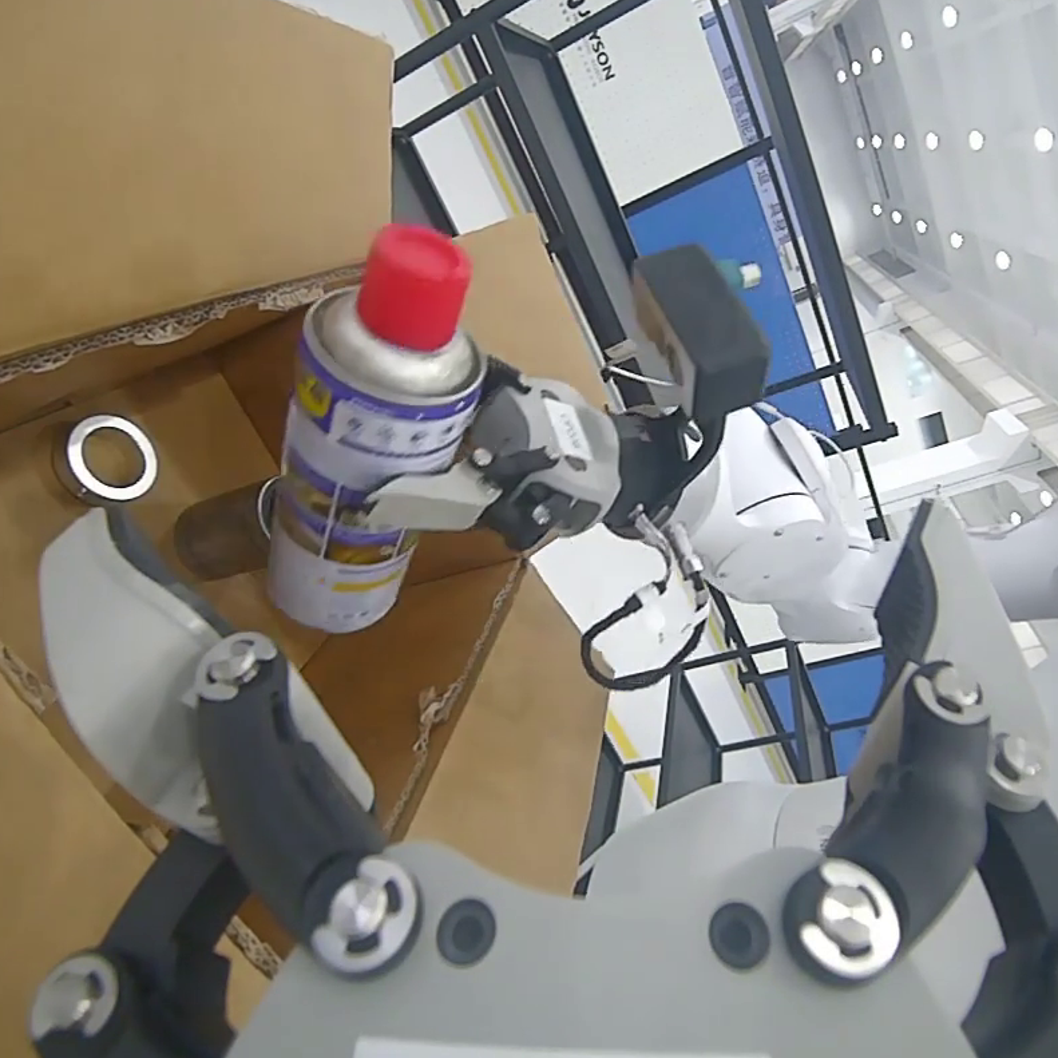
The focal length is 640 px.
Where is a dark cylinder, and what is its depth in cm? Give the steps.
Pixel: (217, 537)
Endpoints: (219, 494), (236, 575)
Size in the image = √((236 − 219)² + (575 − 494)²) = 83 px
Actual size ≈ 5.0 cm
Depth = focal length × actual size ÷ size in the image = 640 × 5.0 ÷ 83 = 38.6 cm
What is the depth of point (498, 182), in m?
2.86
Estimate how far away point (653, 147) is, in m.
2.81
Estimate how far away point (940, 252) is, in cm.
621.4
